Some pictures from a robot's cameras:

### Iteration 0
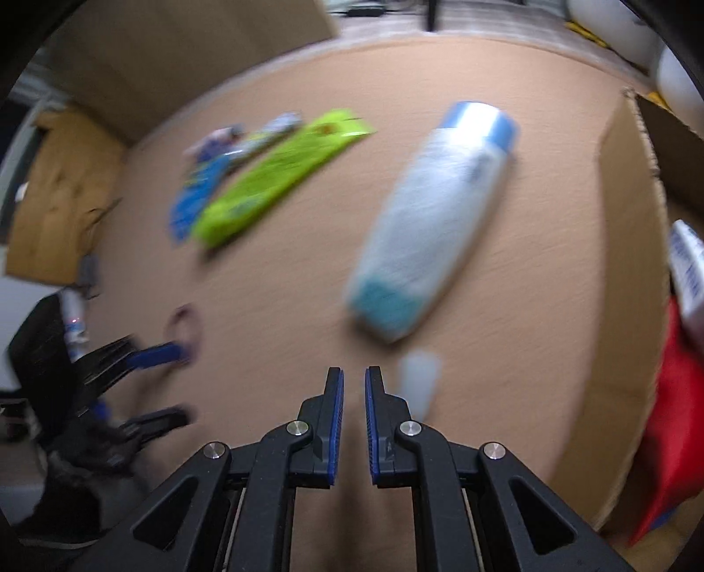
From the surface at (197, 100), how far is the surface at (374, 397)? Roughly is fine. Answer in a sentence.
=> The distance of the surface at (197, 100) from the surface at (374, 397) is about 22 in.
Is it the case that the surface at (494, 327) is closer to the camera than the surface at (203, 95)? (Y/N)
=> Y.
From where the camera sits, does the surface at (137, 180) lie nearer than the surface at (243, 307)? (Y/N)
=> N.
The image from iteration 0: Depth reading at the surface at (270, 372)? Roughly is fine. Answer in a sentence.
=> The distance from the camera to the surface at (270, 372) comes out to 7 in.

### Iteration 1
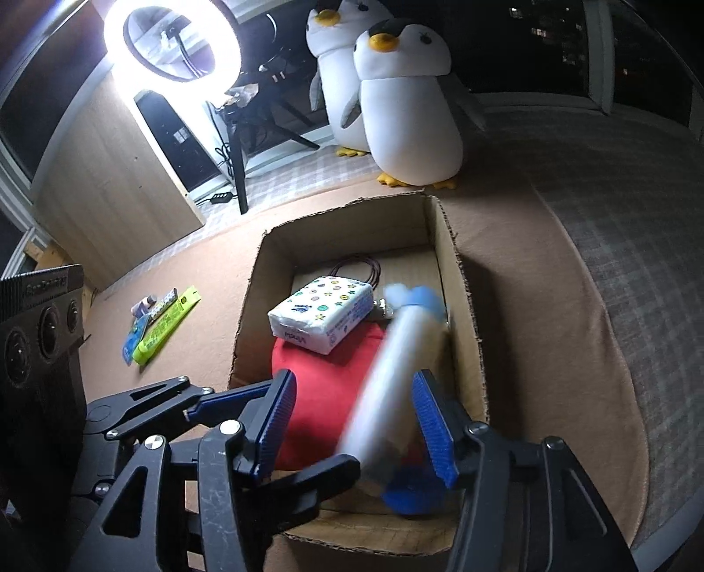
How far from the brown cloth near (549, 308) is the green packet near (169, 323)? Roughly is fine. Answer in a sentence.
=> The distance of the green packet near (169, 323) from the brown cloth near (549, 308) is about 19 in.
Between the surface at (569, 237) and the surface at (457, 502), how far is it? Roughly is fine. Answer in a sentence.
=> The distance of the surface at (457, 502) from the surface at (569, 237) is about 11 in.
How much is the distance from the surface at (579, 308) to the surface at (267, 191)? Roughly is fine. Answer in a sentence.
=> The direct distance between the surface at (579, 308) and the surface at (267, 191) works out to 20 in.

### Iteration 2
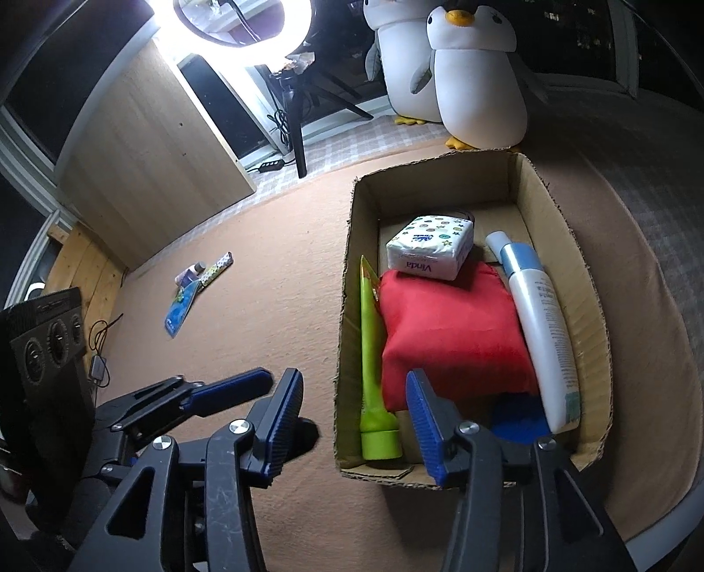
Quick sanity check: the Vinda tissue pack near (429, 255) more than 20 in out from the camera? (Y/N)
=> N.
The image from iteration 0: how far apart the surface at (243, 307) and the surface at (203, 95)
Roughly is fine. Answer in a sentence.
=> The surface at (243, 307) and the surface at (203, 95) sit about 17 in from each other.
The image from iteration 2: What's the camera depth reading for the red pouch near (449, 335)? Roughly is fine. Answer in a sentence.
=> The red pouch near (449, 335) has a depth from the camera of 6 in.
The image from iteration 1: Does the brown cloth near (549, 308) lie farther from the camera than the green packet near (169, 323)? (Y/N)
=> N.
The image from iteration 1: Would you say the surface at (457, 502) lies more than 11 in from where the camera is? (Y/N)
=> N.
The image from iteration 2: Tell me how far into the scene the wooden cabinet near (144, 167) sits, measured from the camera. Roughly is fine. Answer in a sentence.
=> Looking through the camera, the wooden cabinet near (144, 167) is about 16 in away.
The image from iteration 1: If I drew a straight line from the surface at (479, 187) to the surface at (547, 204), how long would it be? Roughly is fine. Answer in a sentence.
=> The straight-line distance between the surface at (479, 187) and the surface at (547, 204) is 4 in.
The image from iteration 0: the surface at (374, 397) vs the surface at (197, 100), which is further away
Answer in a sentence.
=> Comparing the surface at (197, 100) and the surface at (374, 397), the more distant object is the surface at (197, 100).
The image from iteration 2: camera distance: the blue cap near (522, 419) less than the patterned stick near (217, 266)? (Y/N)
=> Y.
